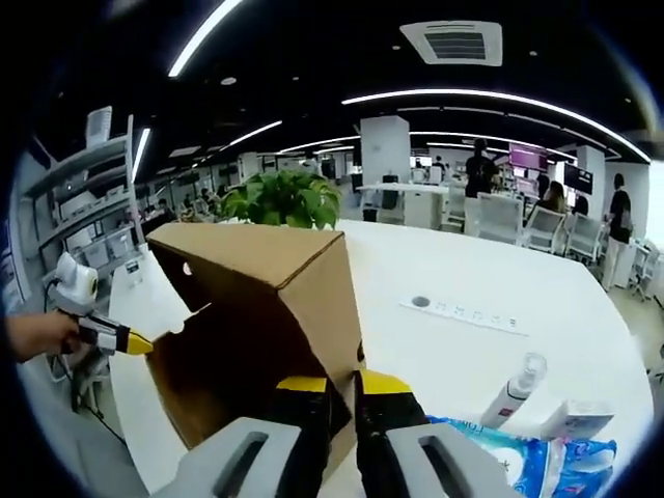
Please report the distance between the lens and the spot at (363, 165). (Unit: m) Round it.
5.2m.
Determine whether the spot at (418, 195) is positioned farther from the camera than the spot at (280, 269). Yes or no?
Yes.
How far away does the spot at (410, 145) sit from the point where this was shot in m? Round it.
5.4m.
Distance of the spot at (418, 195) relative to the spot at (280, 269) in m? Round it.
3.1m.
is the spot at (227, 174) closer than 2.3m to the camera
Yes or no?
No.
